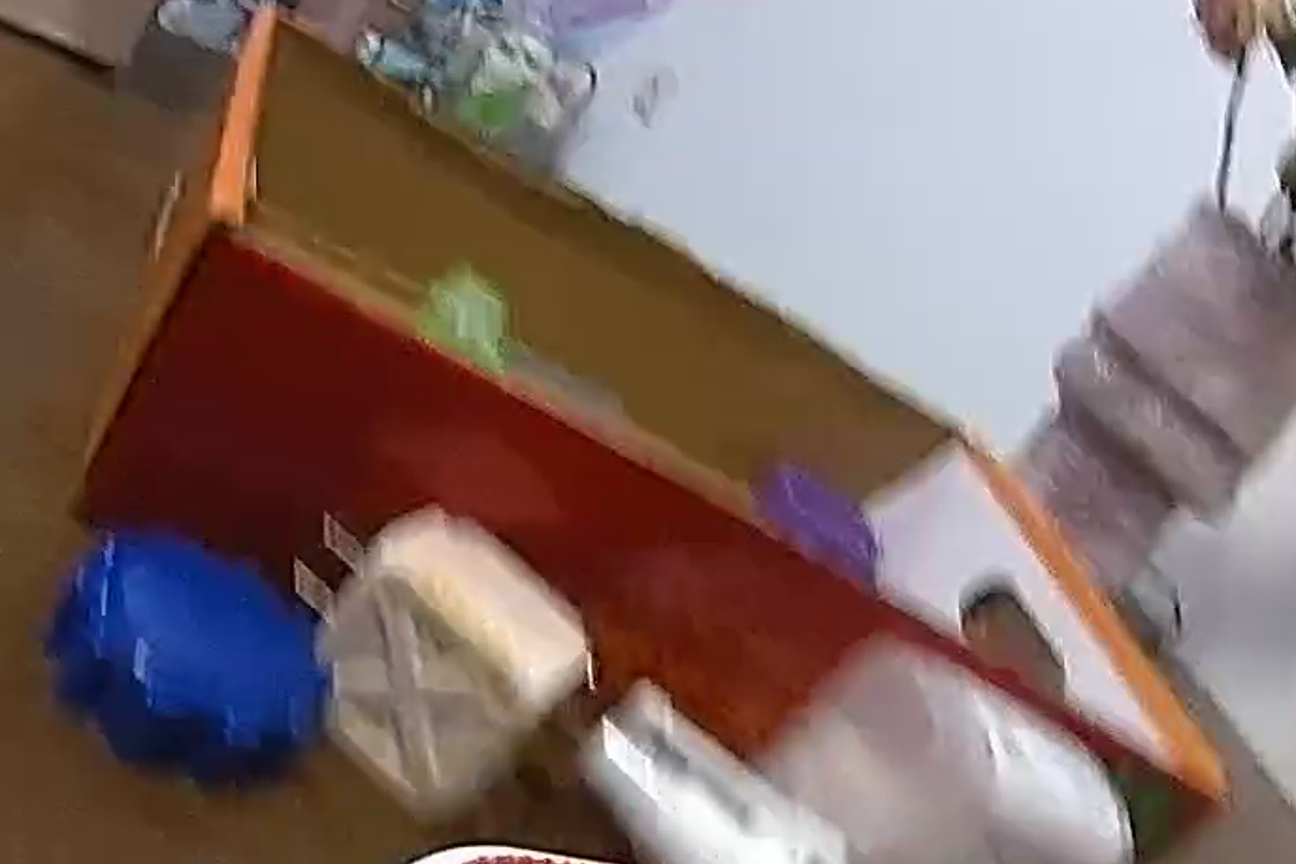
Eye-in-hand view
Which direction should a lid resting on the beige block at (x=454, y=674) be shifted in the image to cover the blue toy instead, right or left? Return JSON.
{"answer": "left"}
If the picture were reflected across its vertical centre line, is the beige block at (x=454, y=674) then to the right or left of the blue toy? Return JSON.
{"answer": "left"}
